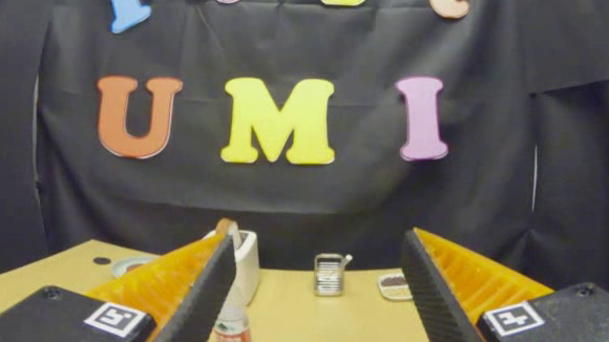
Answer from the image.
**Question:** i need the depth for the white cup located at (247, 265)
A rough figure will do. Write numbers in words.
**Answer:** twenty-seven inches

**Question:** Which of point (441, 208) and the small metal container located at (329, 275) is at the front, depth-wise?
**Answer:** the small metal container located at (329, 275)

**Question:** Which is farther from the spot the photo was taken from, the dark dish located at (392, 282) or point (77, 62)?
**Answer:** point (77, 62)

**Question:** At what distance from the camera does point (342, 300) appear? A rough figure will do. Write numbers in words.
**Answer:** twenty-nine inches

